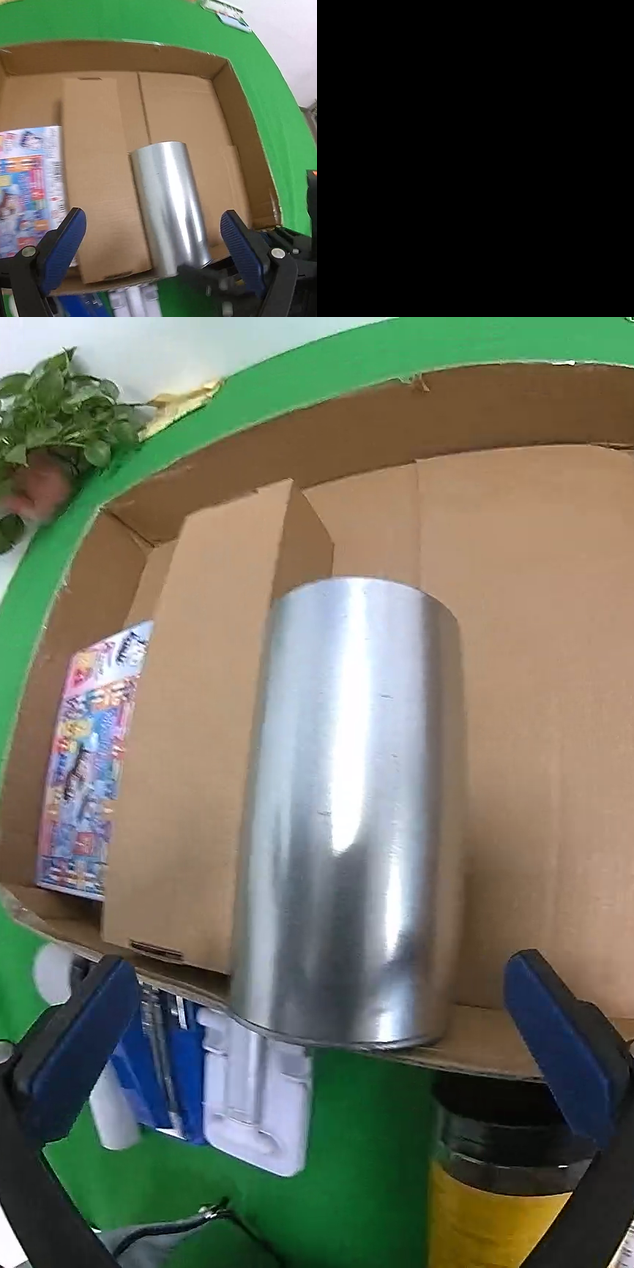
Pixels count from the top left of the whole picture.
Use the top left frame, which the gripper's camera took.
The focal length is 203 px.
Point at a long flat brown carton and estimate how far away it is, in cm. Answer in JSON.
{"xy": [98, 171], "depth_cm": 23.0}
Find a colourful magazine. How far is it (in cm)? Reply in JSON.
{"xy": [20, 187], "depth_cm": 21.4}
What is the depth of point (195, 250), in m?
0.201
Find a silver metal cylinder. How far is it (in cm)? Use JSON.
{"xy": [170, 207], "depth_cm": 21.4}
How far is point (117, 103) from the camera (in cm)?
26.8
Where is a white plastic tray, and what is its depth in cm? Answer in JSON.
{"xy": [137, 311], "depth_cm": 21.8}
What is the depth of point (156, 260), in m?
0.204
